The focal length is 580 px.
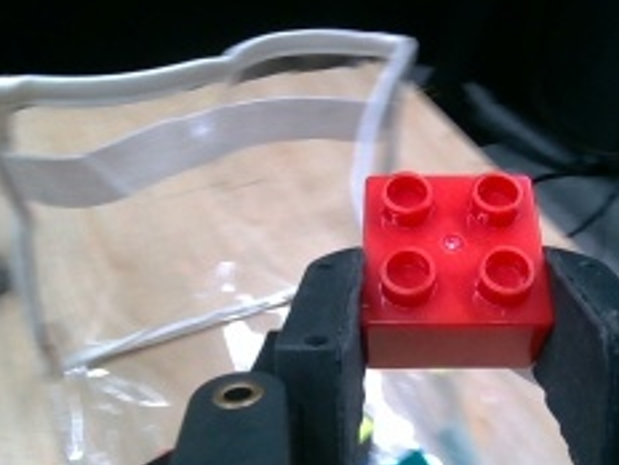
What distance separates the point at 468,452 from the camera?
34.1cm

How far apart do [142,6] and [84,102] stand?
88.2 centimetres

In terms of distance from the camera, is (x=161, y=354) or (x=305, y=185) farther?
(x=305, y=185)

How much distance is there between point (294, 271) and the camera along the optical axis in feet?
1.43

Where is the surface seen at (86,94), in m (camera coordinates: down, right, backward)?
(-0.046, -0.073, -0.211)

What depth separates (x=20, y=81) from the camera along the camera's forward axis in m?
0.20

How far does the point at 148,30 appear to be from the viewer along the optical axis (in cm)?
104.0

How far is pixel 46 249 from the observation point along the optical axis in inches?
17.27

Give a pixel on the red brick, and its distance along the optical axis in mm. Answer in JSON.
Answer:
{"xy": [452, 271], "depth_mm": 94}

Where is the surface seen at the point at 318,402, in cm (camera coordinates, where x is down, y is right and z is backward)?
(2.0, 0.1, -6.9)

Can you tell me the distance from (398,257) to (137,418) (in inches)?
11.66

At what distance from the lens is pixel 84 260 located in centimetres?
43.3

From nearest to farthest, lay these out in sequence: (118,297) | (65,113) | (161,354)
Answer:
(161,354), (118,297), (65,113)

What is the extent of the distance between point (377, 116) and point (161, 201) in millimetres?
284

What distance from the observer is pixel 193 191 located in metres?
0.49

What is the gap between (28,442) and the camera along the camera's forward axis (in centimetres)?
33.5

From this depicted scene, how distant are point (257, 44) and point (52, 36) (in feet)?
2.64

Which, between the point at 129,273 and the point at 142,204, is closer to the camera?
the point at 129,273
